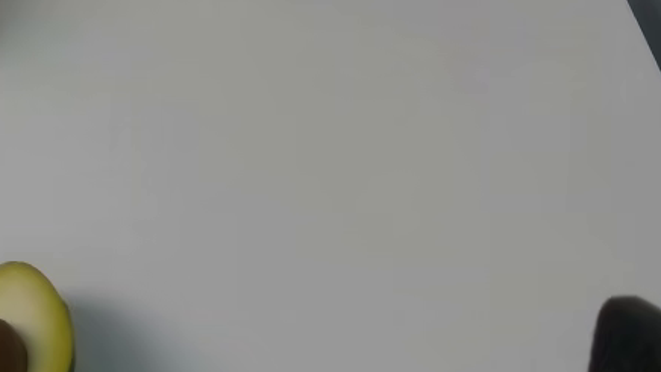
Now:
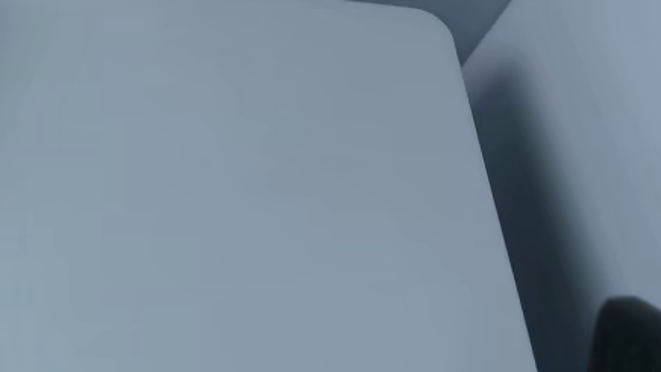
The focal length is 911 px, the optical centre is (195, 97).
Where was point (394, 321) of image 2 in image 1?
[542, 124]
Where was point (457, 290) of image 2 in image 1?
[609, 93]
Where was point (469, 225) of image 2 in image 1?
[613, 33]
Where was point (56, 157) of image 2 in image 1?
out of view
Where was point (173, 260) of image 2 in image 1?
[286, 75]
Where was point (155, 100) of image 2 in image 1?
out of view
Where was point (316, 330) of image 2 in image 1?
[453, 134]
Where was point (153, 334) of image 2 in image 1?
[273, 142]
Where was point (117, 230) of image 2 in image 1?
[222, 50]
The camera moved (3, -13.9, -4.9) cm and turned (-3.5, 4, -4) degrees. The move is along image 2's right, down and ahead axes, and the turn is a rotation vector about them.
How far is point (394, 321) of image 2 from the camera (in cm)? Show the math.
Same point in image 1: (542, 124)
Lens distortion: small
Without the rotation = (542, 124) rotated by (3.5, -4, 4) degrees = (470, 90)
Disparity in y = 90 − 321 = -231 px
Pixels from centre = 90 − 97 = -7 px
Depth = (focal length × move down − pixels from centre × move ahead) / disparity = (911 × (-13.9) − (-7) × (-4.9)) / (-231) = (-12662.9 − 34.3) / (-231) = -12697.2 / (-231) = 55.0 cm
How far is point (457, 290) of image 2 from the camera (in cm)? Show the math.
Same point in image 1: (609, 93)
Lens distortion: small
Without the rotation = (609, 93) rotated by (3.5, -4, 4) degrees = (536, 64)
Disparity in y = 64 − 290 = -226 px
Pixels from centre = 64 − 97 = -33 px
Depth = (focal length × move down − pixels from centre × move ahead) / disparity = (911 × (-13.9) − (-33) × (-4.9)) / (-226) = (-12662.9 − 161.7) / (-226) = -12824.6 / (-226) = 56.7 cm
